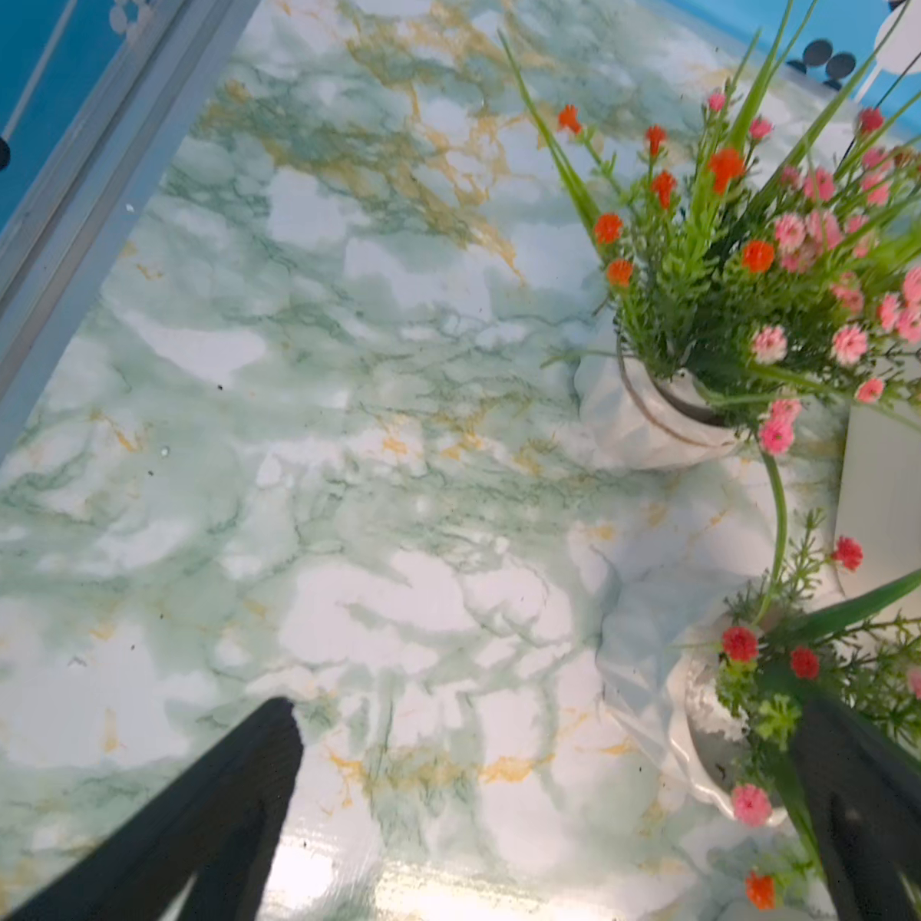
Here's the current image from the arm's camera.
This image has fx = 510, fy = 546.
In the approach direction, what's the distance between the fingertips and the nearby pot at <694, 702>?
Looking down the gripper's axis, the fingertips are behind the nearby pot at <694, 702> by 74 mm.
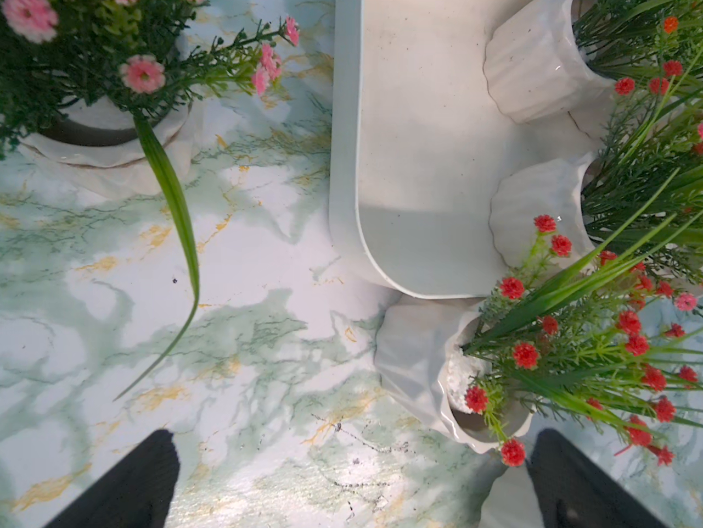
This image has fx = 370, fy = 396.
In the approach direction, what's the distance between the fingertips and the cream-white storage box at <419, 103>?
Looking down the gripper's axis, the fingertips are behind the cream-white storage box at <419, 103> by 262 mm.
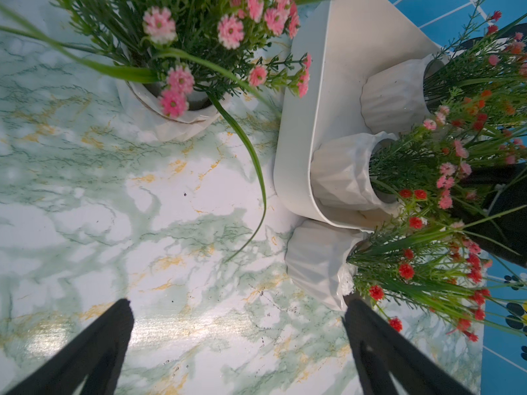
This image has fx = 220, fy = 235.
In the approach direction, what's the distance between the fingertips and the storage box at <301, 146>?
Looking down the gripper's axis, the fingertips are behind the storage box at <301, 146> by 151 mm.
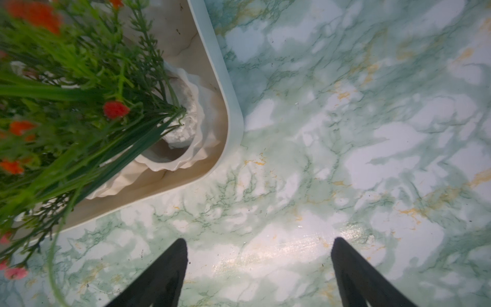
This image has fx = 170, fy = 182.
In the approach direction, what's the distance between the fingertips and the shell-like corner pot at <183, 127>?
Looking down the gripper's axis, the fingertips are behind the shell-like corner pot at <183, 127> by 86 mm.
